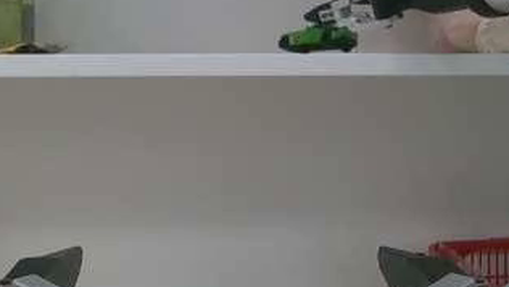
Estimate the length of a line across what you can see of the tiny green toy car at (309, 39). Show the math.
Real span ≈ 7.5 cm
Edges: (281, 39), (356, 39)
Apparent span = 356 − 281 = 75 px
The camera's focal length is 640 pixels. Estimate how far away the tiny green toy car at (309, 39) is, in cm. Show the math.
Distance from the camera = focal length × real span ÷ apparent span = 640 × 7.5 ÷ 75 = 64.0 cm
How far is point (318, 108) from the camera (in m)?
0.782
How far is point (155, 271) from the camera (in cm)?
78.3
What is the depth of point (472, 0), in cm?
45.2
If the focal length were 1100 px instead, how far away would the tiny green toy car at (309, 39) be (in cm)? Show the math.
Distance from the camera = focal length × real span ÷ apparent span = 1100 × 7.5 ÷ 75 = 110.0 cm
